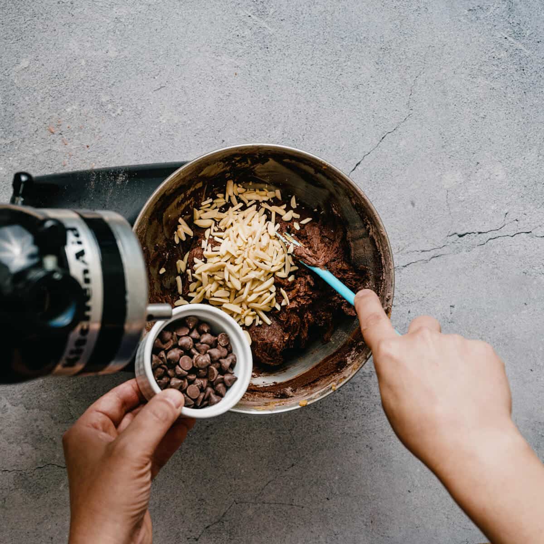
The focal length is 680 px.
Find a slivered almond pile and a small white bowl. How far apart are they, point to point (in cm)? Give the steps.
Slivered almond pile: at (239, 253), depth ~ 56.1 cm
Small white bowl: at (216, 328), depth ~ 53.1 cm
Difference across the image ~ 6.1 cm
Depth difference = 56.1 - 53.1 = 3.0 cm
Straight-line distance = sqrt(difference across the image**2 + depth difference**2) = sqrt(6.1**2 + 3.0**2) = 6.8 cm
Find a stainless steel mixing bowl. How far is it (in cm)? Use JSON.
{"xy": [308, 191], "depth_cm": 59.4}
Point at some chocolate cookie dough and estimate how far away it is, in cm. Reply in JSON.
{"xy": [303, 286], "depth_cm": 57.4}
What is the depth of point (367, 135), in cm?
65.4
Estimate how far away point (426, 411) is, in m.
0.467
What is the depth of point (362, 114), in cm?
65.6
